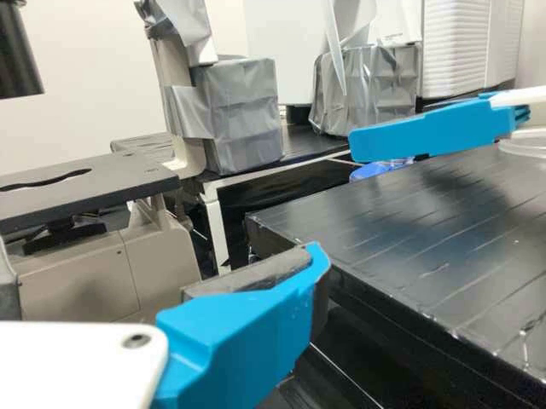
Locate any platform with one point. (427, 247)
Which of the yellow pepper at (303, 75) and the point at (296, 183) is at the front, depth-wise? I can't answer that: there isn't a yellow pepper in the photo.
